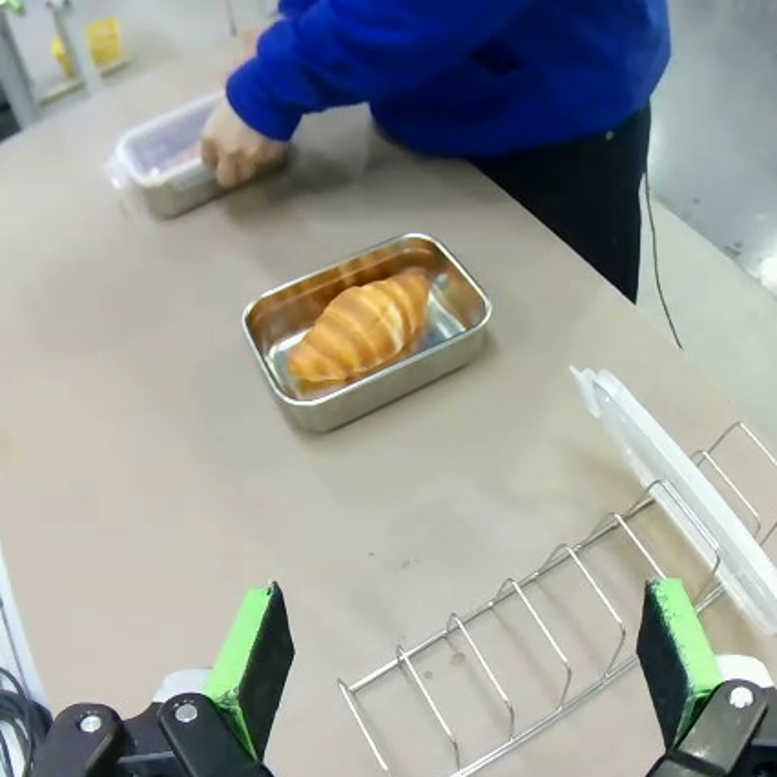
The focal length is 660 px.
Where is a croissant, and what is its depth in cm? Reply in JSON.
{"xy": [372, 321], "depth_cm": 54.3}
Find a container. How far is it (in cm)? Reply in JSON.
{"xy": [276, 321], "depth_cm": 56.0}
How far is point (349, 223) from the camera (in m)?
0.669
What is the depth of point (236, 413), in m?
0.543
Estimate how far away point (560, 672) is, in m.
0.412
